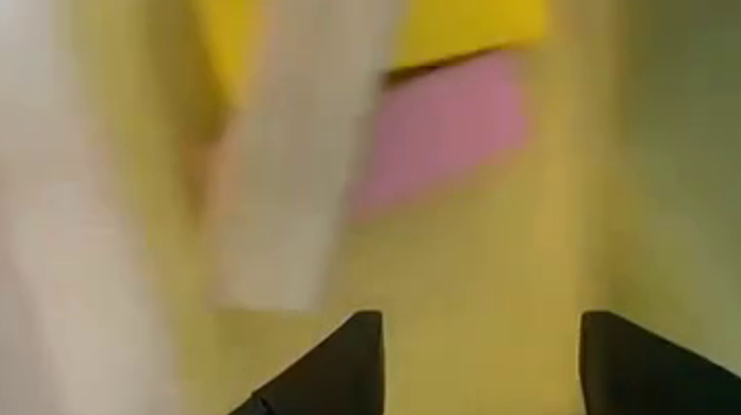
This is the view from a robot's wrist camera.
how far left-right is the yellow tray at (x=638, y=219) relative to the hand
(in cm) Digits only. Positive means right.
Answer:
5.2
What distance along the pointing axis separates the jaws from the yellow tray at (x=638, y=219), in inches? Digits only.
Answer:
3.2
